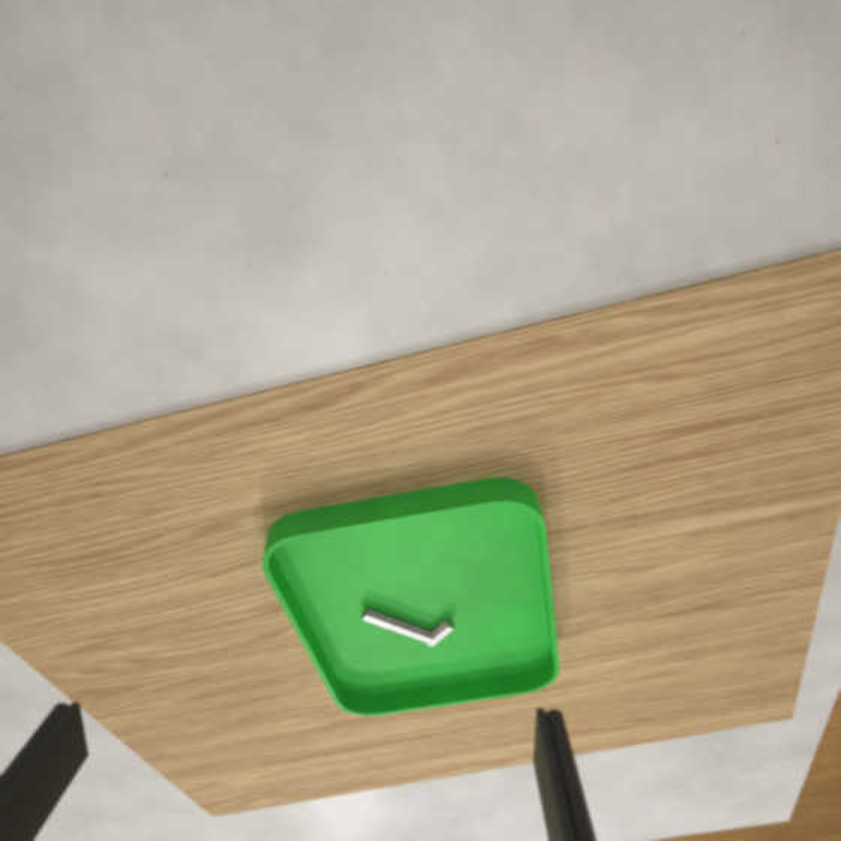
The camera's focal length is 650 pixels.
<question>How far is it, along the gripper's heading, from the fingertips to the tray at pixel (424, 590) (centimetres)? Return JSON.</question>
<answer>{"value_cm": 20.6}</answer>
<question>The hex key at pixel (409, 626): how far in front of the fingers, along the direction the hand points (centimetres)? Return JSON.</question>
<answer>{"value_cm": 21.1}</answer>
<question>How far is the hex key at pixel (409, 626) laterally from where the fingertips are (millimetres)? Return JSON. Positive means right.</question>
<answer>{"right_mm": 12}</answer>
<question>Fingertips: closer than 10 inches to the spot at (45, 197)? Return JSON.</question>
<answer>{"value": true}</answer>
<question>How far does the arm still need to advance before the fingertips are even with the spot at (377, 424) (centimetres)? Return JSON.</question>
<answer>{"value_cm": 16.5}</answer>
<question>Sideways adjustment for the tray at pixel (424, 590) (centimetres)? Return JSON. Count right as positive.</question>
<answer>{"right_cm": 2.0}</answer>
